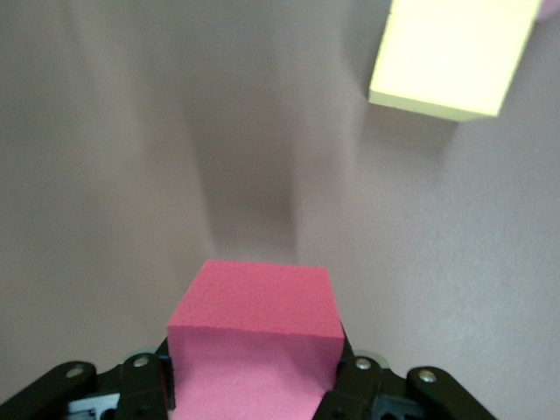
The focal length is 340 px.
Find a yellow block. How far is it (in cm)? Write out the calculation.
Location: (450, 52)
Endpoints: (383, 36), (516, 64)
Span in pixels = √((516 − 383)² + (64 − 36)²) = 136 px
Real span ≈ 5.9 cm
Distance = focal length × real span ÷ span in pixels = 340 × 5.9 ÷ 136 = 14.8 cm
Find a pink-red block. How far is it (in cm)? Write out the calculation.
Location: (255, 336)
Endpoints: (168, 340), (343, 340)
Span in pixels = 343 − 168 = 175 px
Real span ≈ 6.0 cm
Distance = focal length × real span ÷ span in pixels = 340 × 6.0 ÷ 175 = 11.7 cm
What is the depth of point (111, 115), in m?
0.273
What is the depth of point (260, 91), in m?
0.240
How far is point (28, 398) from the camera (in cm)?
9.4
